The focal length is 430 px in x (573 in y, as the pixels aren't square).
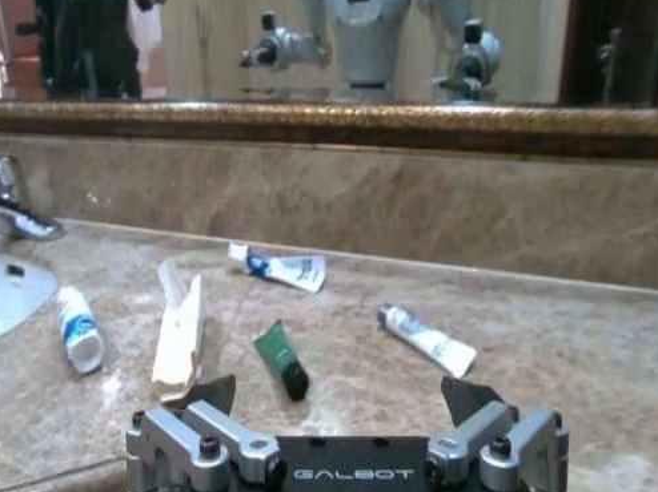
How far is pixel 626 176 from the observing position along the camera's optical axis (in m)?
0.548

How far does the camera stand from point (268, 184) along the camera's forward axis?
68.0 centimetres

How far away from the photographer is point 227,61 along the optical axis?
2.488 m

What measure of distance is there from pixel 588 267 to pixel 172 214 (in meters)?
0.650

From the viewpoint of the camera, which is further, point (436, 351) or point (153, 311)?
point (153, 311)

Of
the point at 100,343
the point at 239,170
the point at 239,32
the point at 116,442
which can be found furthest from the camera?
the point at 239,32

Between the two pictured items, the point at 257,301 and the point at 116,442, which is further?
the point at 257,301

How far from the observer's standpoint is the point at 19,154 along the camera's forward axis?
31.58 inches

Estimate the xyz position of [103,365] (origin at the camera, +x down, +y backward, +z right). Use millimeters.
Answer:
(100, -473, -253)

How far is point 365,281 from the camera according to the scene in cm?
60.8

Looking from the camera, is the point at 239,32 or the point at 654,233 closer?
the point at 654,233

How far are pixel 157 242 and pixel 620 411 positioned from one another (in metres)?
0.665

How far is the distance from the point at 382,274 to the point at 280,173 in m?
0.195

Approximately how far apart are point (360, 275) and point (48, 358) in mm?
397

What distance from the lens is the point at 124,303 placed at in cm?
58.0

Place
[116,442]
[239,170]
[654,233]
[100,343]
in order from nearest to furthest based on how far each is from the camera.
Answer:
[116,442], [100,343], [654,233], [239,170]

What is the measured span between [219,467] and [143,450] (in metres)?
0.046

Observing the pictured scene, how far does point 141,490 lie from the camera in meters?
0.151

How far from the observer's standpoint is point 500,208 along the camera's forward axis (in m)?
0.589

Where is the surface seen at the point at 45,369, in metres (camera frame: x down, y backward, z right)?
(0.103, -0.469, -0.316)

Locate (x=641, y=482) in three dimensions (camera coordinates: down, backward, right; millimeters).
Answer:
(142, -352, 250)

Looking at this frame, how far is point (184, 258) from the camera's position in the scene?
2.243ft

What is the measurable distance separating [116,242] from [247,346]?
1.242ft
